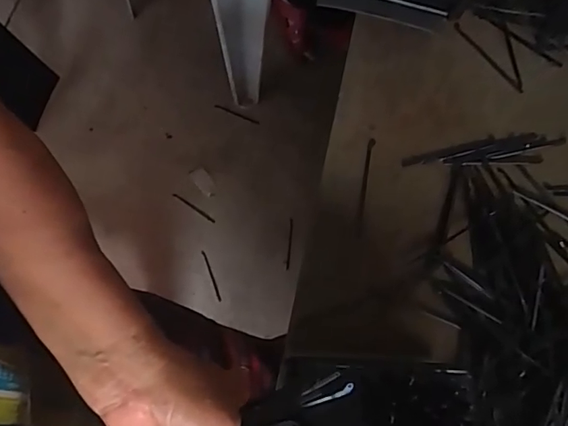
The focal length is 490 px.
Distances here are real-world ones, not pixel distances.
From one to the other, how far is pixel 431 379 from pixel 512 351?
12.2 centimetres

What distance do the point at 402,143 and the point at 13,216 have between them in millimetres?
384

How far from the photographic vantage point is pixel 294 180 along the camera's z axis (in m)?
1.028

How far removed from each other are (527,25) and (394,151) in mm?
244

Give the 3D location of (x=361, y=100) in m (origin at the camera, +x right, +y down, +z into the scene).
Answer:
(0.084, -0.123, 0.532)

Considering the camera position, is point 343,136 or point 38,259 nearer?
point 38,259

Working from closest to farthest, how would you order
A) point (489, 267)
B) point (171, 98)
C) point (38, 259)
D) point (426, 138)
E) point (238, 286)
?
point (38, 259)
point (489, 267)
point (426, 138)
point (238, 286)
point (171, 98)

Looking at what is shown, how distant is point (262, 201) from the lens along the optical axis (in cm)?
102.4

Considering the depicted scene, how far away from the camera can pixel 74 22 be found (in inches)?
44.33

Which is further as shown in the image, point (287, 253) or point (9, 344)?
point (287, 253)

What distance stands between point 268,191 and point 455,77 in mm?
528

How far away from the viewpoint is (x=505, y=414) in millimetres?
441

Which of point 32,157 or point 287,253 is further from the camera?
point 287,253

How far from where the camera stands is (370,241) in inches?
19.61

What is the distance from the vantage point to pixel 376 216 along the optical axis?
502 mm

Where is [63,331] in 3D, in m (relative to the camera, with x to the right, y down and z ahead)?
(-0.137, 0.073, 0.301)

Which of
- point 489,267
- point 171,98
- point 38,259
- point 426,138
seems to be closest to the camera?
point 38,259

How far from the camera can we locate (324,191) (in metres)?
0.508

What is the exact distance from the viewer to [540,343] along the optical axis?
46.0 centimetres

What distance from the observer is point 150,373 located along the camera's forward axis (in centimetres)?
29.3

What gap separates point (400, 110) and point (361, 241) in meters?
0.159

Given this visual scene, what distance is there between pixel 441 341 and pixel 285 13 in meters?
0.785

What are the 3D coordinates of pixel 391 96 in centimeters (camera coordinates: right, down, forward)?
(12.0, -13.1, 54.5)
